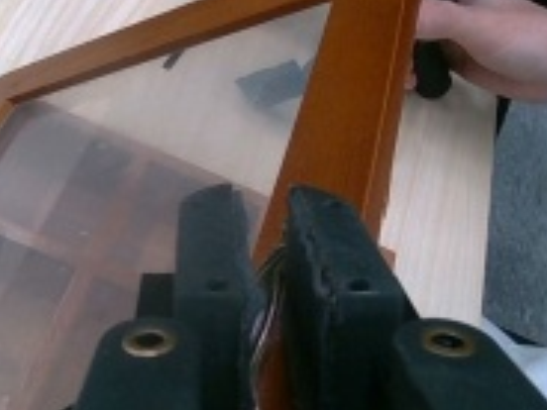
- checking depth order, point <310, 340> or point <432, 188> nearer the camera?
A. point <432, 188>
B. point <310, 340>
- B
- Say the depth of point <209, 304>.
A. 79 millimeters
B. 49 millimeters
C. 19 millimeters
D. 31 millimeters
- A
- Is point <486, 230> nearer the camera than point <43, 141> is?
A. Yes
B. No
- B
